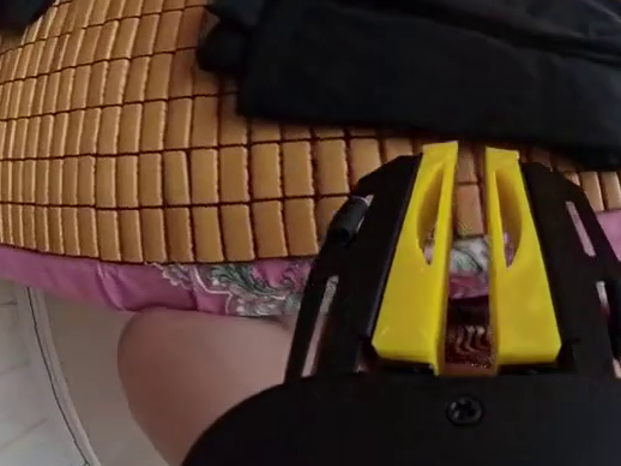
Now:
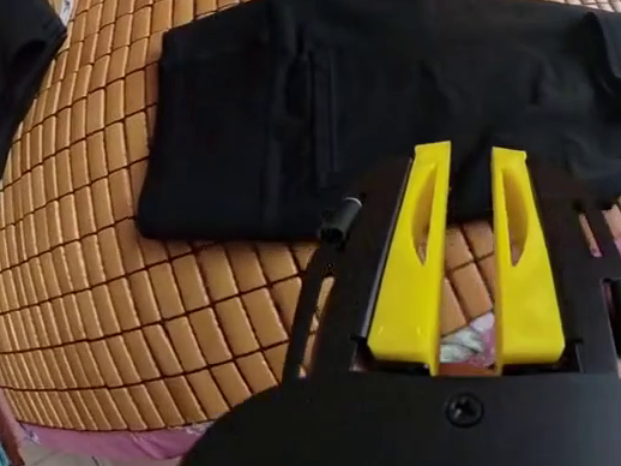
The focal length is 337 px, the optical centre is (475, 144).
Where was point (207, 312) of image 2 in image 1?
[240, 151]
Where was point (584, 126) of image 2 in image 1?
out of view
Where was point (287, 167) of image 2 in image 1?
[364, 43]
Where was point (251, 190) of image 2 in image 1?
[324, 52]
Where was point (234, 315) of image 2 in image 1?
[265, 160]
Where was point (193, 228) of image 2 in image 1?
[256, 71]
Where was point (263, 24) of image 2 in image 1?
out of view
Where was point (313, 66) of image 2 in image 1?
out of view
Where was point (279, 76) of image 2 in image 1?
out of view
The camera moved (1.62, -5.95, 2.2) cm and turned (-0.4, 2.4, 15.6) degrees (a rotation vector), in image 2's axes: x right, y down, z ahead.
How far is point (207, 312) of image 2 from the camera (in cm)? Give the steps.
In image 1: (240, 151)
Lens distortion: too large to triangulate
Estimated depth ≈ 15.4 cm
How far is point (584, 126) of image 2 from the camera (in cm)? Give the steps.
In image 1: out of view, so can't triangulate
Estimated depth ≈ 27.3 cm
